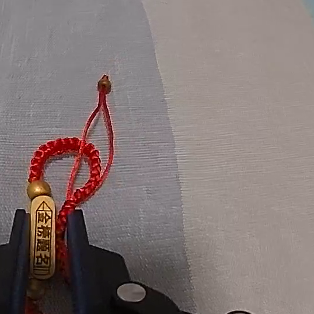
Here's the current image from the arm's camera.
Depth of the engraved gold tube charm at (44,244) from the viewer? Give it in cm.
11.0cm
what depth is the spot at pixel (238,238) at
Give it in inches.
5.7in
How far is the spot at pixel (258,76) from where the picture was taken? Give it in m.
0.194m
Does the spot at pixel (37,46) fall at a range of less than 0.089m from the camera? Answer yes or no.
No
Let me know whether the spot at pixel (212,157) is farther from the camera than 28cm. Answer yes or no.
No
